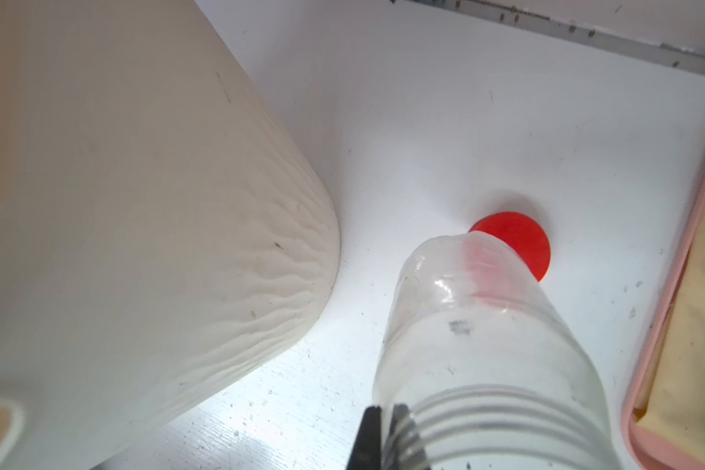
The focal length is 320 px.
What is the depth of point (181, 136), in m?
0.091
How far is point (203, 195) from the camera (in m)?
0.103
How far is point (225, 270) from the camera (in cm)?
12.3
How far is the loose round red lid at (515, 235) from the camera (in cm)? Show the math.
Physical span ≈ 6.0 cm
Edge pixels: (489, 216), (549, 260)
Span in pixels = sqrt((549 - 489)^2 + (260 - 216)^2) = 74 px
Depth = focal length * physical span / span in pixels = 320 * 6.0 / 74 = 25.9 cm
